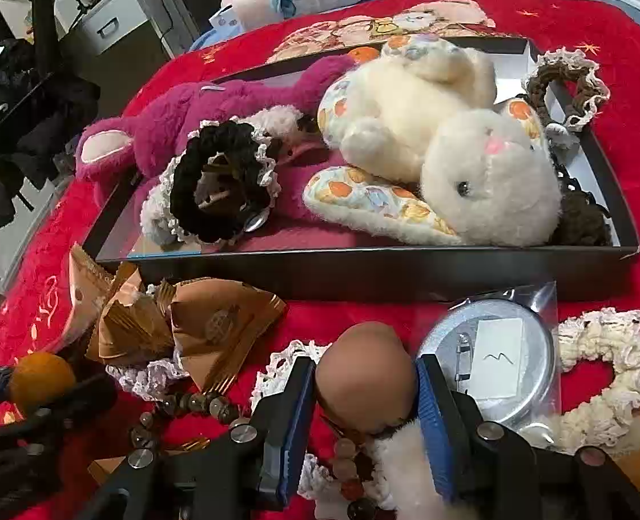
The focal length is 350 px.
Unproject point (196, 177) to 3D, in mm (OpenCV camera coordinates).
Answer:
(-66, -43, 174)

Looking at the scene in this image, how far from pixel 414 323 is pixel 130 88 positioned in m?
1.604

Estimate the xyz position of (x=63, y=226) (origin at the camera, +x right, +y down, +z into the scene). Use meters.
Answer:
(-0.317, -0.044, 0.345)

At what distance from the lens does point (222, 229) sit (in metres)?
0.193

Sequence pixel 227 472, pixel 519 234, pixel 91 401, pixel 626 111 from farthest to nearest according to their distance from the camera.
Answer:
pixel 626 111, pixel 91 401, pixel 519 234, pixel 227 472

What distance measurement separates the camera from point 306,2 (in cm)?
50.6

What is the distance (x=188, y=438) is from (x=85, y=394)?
56 millimetres

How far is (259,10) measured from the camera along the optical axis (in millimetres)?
520

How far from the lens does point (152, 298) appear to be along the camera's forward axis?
0.171 meters

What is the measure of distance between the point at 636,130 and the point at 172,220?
30.3 cm

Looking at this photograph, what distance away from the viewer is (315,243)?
18.4 centimetres

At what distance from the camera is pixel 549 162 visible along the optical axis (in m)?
0.101

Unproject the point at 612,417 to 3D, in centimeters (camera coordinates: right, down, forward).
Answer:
(9.3, 5.1, 7.5)

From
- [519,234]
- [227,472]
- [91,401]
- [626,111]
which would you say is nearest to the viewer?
[227,472]

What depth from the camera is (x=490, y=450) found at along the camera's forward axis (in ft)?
0.210

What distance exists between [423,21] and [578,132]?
0.984 ft

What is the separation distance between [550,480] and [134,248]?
10.68 inches

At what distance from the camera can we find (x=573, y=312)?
11.8 centimetres

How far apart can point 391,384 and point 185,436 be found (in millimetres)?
106

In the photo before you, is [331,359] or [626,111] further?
[626,111]

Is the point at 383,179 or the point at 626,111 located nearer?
the point at 383,179

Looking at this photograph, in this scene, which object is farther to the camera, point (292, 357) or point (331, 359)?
point (292, 357)

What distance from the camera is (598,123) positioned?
6.81 inches
